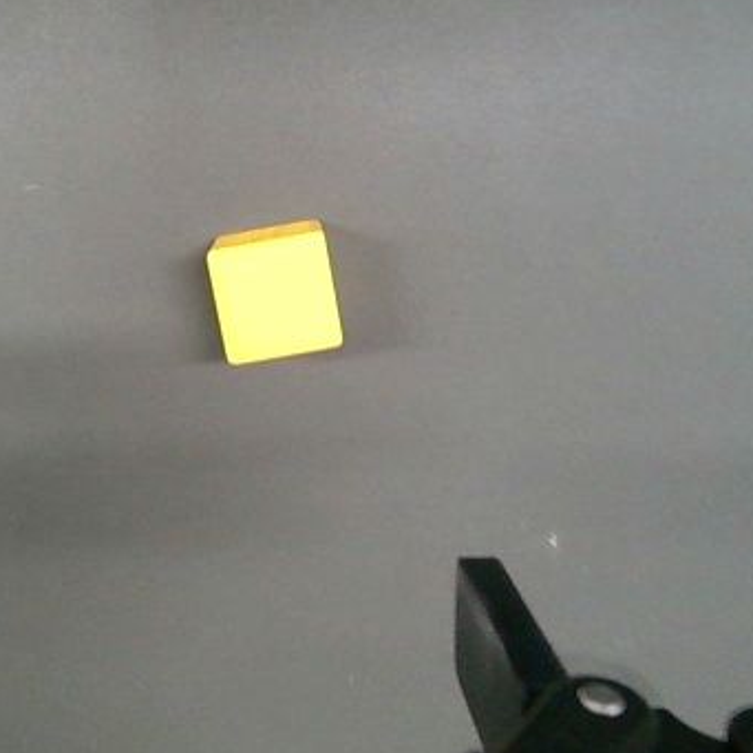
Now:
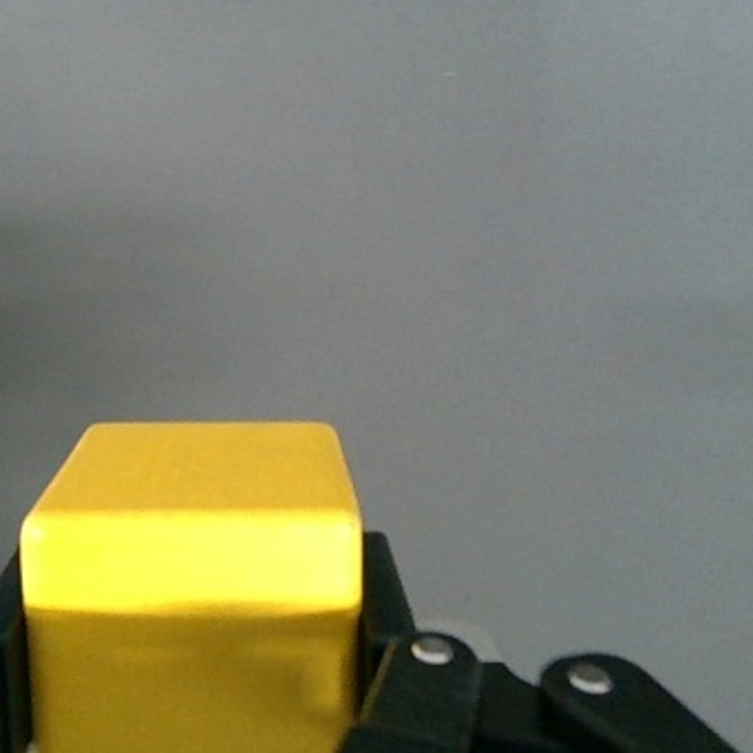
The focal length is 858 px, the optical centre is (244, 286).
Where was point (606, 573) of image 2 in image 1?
out of view
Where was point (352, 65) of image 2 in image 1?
out of view
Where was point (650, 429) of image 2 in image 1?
[307, 642]
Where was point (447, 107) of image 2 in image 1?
[16, 225]
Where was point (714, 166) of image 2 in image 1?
[350, 305]
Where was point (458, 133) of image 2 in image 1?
[32, 259]
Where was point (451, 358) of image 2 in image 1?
[47, 548]
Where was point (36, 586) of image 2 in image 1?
moved
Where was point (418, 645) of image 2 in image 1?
on the gripper
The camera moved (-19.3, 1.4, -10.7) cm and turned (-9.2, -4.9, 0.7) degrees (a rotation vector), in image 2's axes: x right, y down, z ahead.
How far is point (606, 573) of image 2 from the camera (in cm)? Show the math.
In image 1: out of view, so can't triangulate
Depth by eye ≈ 58.7 cm
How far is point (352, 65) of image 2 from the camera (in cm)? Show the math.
In image 1: out of view, so can't triangulate
Depth by eye ≈ 50.2 cm
